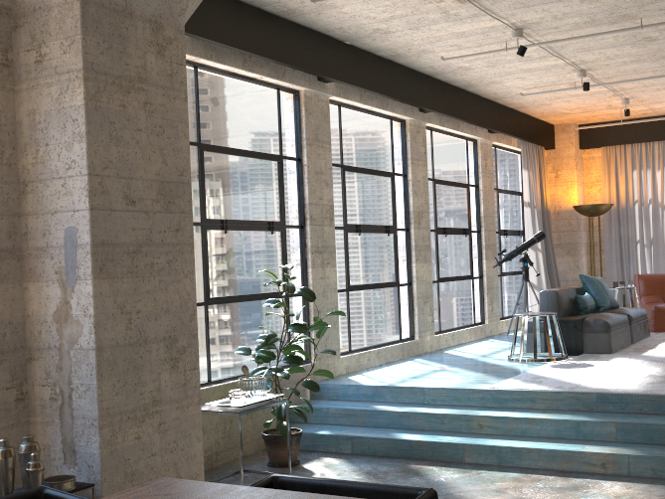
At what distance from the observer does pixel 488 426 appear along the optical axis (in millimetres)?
6788

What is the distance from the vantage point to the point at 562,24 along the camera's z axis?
8177mm

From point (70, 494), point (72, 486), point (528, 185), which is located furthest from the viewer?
point (528, 185)

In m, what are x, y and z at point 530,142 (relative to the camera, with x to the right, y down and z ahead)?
(3.02, -1.63, 13.43)

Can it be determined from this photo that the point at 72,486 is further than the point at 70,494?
Yes

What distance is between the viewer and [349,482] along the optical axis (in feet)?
10.4

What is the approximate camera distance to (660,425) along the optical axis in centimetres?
614

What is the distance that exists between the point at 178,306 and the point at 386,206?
4.39 meters

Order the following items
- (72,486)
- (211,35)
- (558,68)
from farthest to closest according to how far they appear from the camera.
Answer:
(558,68) > (211,35) > (72,486)

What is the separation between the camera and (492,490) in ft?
18.8

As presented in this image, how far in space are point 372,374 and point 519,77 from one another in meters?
4.24

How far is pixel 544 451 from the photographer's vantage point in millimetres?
6208

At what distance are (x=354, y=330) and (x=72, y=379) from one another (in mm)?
4181

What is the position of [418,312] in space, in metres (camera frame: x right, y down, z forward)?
(1.00, 0.73, 10.13)

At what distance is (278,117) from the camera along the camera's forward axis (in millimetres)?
7945

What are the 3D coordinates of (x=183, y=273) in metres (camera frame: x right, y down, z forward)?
(-0.97, 0.16, 5.74)

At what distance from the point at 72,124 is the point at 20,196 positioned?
1.95 ft

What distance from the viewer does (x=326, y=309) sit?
836 cm

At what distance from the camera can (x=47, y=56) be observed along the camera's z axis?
523 centimetres

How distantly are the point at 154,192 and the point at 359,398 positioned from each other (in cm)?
310

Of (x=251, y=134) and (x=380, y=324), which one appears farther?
(x=380, y=324)

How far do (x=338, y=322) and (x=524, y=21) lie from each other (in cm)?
330
